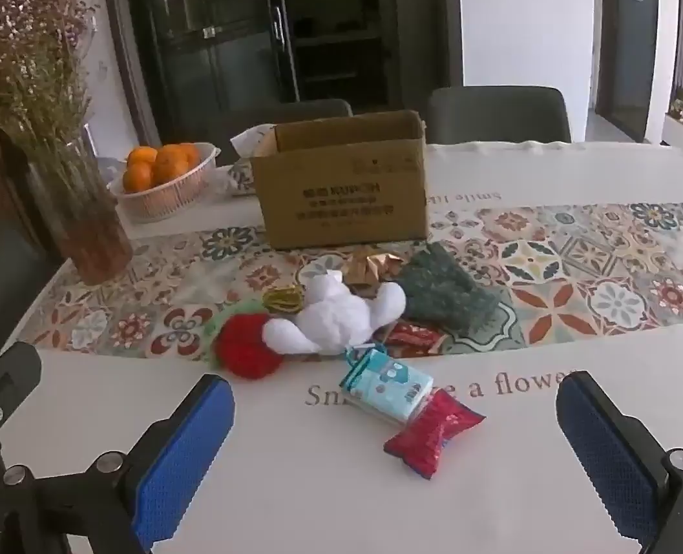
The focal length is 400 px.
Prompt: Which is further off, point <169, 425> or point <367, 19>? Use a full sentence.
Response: Given point <169, 425> and point <367, 19>, the farther one from the lens is point <367, 19>.

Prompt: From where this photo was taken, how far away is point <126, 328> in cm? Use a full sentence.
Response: From the viewpoint of this photo, point <126, 328> is 51.2 centimeters away.

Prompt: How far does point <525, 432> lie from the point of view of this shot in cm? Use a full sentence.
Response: Relative to the camera, point <525, 432> sits at a depth of 31.0 centimeters.

